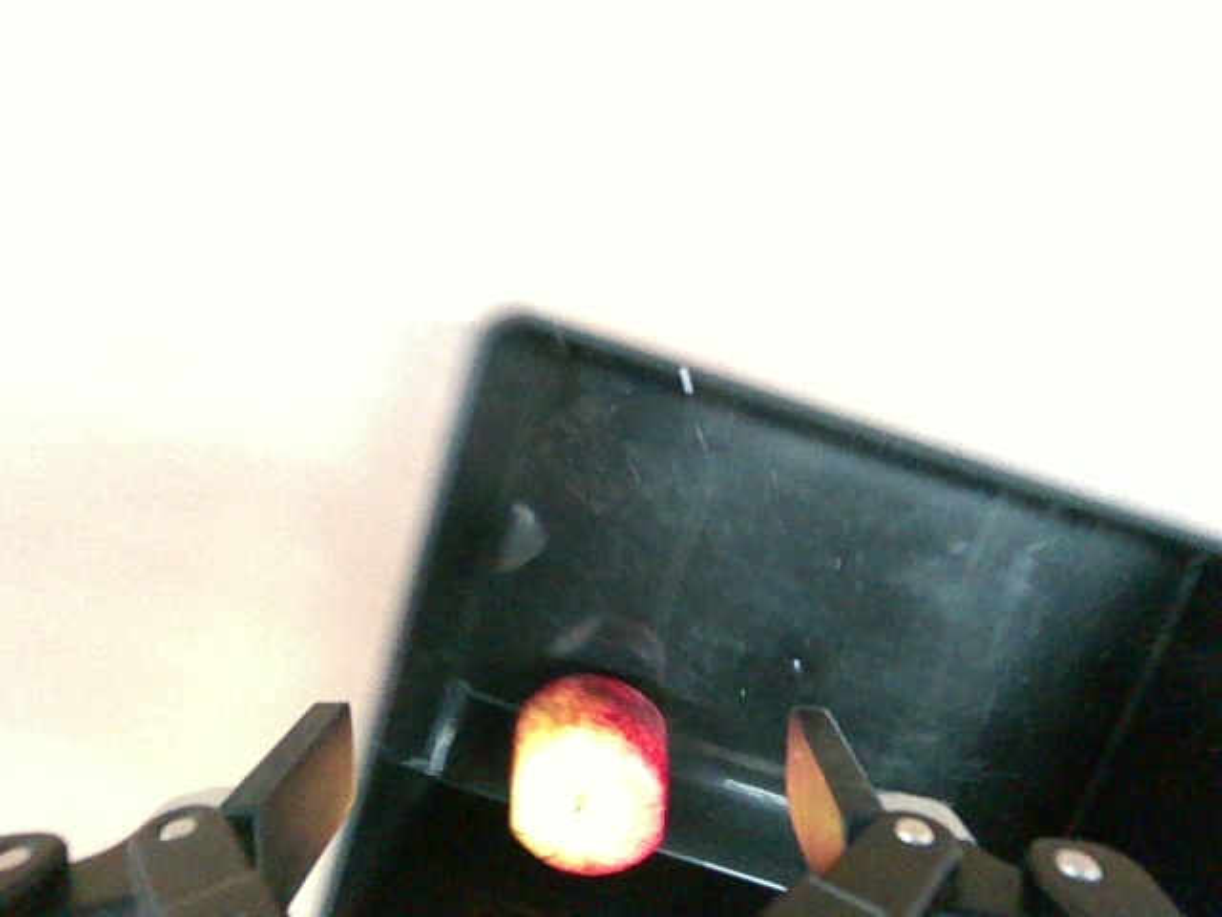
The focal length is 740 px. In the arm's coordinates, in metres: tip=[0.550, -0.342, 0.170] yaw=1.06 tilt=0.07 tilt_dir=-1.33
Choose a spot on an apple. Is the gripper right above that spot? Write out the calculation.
Apple: at (592, 759)
Going straight down, the gripper lands at: (613, 555)
Error right in the image: about -0.005 m
Error up in the image: about -0.062 m
Image right, in the arm's axes = (cos(yaw), sin(yaw)) = (cos(1.06), sin(1.06)) = (0.489, 0.872)
Image up, in the arm's axes = (-sin(yaw), cos(yaw)) = (-0.872, 0.489)
Move = error right * image right + error up * image up = -0.005 * (0.489, 0.872) + (-0.062) * (-0.872, 0.489) = (0.052, -0.035) m
Target = tip + move = (0.550, -0.342) + (0.052, -0.035) = (0.602, -0.377) m
Distance to move = sqrt(0.052^2 + (-0.035)^2) = 0.063 m
Lined up (within 0.02 m)? 0.063 >= 0.02, so no
